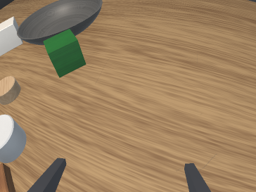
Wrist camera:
The cylinder at (7, 90) further away than the point at (242, 12)?
No.
Work out how far the bowl at (59, 18) is from the camera's viewpoint. Measure in mm. Answer in a sentence.
I'd estimate 410 millimetres.
When you look at this photo, can you tell me which of the two, the point at (103, 114) or the point at (0, 20), is positioned farther away from the camera that took it? Answer in a sentence.
The point at (0, 20) is further away.
The point at (226, 181) or the point at (136, 105), which one's closer? Tell me briefly.
The point at (226, 181), by the look of it.
Please report the distance between the lens and the point at (32, 183). Measure in mm. Tell me briefly.
About 179 millimetres.
Distance of the bowl at (59, 18) relative to the cylinder at (7, 90), in mm? Answer in a sentence.
My estimate is 228 millimetres.
